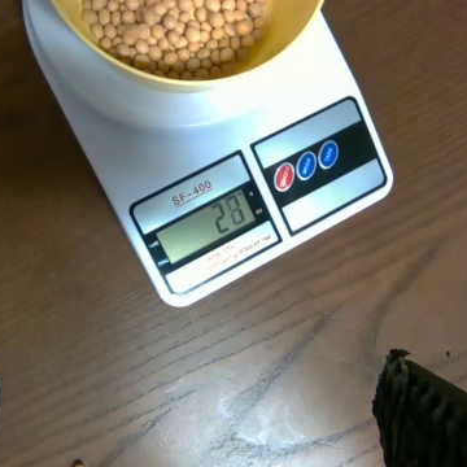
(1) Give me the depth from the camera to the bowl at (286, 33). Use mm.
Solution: 179 millimeters
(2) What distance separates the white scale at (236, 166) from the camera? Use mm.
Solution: 226 millimeters
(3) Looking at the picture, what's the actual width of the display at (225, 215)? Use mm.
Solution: 18 millimeters
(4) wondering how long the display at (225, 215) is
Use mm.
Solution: 51 millimeters
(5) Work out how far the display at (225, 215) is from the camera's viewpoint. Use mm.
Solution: 227 millimeters
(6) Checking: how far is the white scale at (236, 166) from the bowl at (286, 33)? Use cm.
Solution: 7 centimeters
